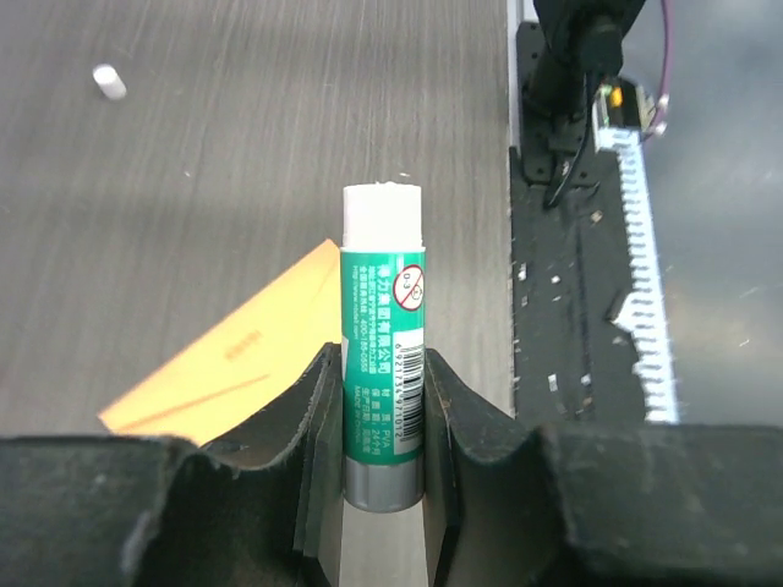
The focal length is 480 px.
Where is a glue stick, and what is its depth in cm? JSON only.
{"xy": [382, 253], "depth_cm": 10.2}
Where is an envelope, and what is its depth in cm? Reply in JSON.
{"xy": [253, 355], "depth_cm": 36.9}
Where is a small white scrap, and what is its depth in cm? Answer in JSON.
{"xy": [104, 73], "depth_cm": 43.5}
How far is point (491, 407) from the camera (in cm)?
9.4
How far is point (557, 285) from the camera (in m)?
0.40
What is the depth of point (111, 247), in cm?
39.7
